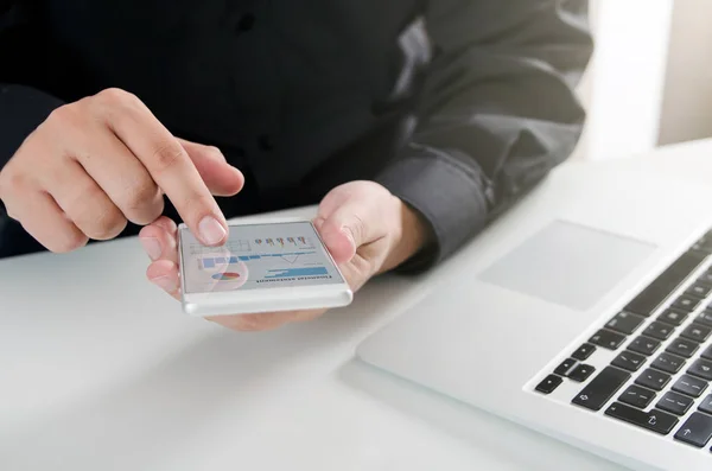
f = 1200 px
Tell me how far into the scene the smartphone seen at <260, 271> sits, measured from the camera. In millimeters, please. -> 552 mm
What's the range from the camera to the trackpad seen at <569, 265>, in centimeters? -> 66.2 cm
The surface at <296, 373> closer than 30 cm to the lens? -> No
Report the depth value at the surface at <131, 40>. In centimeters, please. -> 82.6 cm
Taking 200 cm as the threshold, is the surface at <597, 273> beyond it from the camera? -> No
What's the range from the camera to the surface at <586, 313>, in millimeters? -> 603 mm
